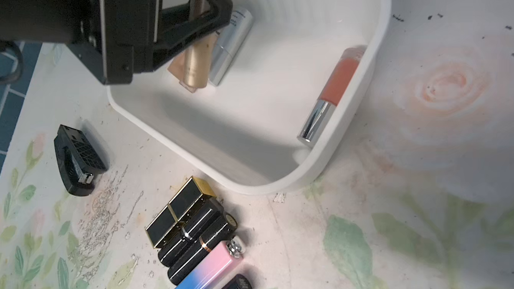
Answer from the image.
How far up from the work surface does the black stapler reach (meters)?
0.031

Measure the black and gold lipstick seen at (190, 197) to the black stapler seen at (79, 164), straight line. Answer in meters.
0.187

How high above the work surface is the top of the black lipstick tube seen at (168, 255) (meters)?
0.021

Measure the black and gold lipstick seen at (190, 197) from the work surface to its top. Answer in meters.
0.023

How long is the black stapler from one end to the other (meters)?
0.092

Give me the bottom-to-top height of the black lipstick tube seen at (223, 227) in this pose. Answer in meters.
0.020

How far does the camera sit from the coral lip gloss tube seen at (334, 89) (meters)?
0.196

